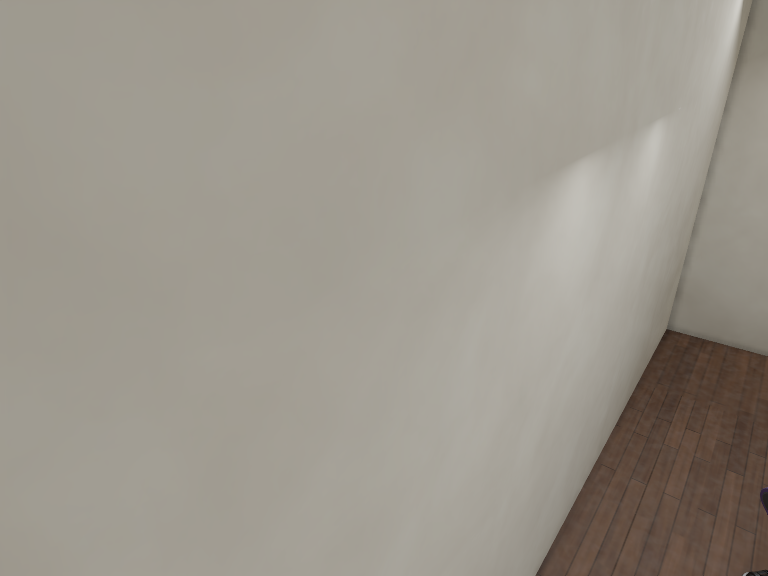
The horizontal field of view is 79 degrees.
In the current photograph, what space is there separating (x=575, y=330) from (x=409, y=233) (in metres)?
0.817

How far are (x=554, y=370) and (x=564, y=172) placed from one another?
49.8 centimetres

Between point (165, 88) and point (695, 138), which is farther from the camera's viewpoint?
point (695, 138)

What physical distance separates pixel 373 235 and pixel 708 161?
104.30 inches

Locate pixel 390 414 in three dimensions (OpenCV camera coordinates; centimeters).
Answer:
(0.8, 15.4, 56.6)

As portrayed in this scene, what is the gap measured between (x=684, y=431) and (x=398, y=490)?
2.075 metres

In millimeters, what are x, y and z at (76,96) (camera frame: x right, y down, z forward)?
(-159, -99, 240)

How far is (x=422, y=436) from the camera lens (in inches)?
25.55

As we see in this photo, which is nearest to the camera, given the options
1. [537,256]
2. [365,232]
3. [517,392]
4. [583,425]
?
[365,232]

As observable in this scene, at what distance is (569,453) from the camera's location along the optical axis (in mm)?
1505

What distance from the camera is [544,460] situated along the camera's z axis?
1.258 metres

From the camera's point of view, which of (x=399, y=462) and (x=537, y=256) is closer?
(x=399, y=462)

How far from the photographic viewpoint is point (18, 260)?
238mm

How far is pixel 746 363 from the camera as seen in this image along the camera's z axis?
2.575 metres

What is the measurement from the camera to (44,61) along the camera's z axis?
0.742 ft

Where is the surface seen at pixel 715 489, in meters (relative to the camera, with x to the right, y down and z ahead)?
(1.329, 0.808, 1.860)

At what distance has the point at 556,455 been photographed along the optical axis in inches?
53.55

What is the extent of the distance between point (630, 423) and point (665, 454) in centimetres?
20.4

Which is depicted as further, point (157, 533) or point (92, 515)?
point (157, 533)

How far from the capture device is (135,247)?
0.282 metres

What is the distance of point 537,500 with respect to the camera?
1.317m

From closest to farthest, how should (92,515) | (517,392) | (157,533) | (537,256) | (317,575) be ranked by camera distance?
1. (92,515)
2. (157,533)
3. (317,575)
4. (537,256)
5. (517,392)

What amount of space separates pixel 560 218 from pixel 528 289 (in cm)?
15.4
